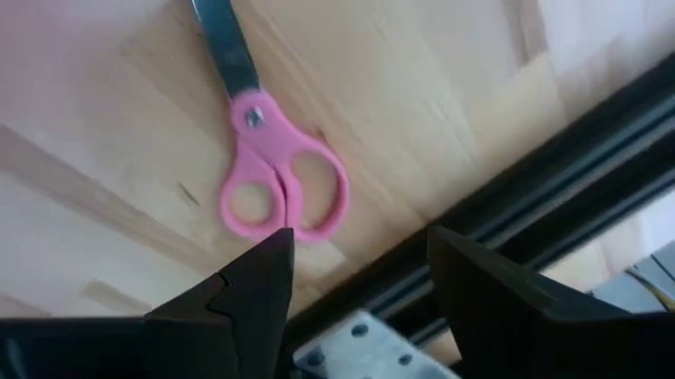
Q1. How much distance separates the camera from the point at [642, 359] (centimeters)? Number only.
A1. 4.2

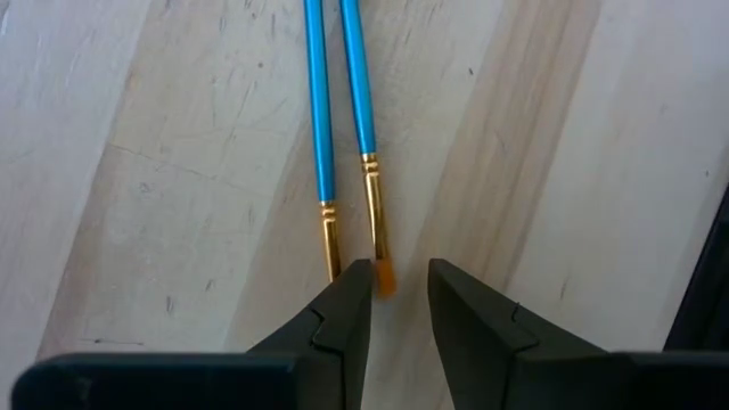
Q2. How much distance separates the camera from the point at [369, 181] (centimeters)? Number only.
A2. 10.6

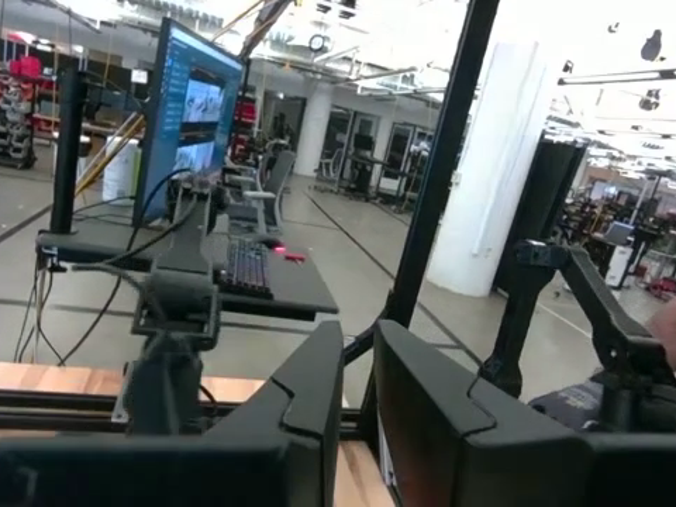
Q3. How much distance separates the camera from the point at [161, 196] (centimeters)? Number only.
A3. 103.2

